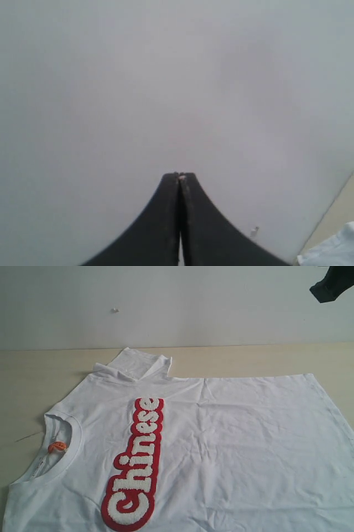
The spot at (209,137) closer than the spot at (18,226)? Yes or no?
no

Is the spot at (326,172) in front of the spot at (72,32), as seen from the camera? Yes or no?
no

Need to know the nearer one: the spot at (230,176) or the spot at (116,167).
spot at (116,167)

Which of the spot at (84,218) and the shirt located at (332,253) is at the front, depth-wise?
spot at (84,218)

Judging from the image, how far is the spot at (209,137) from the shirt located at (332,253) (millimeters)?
333

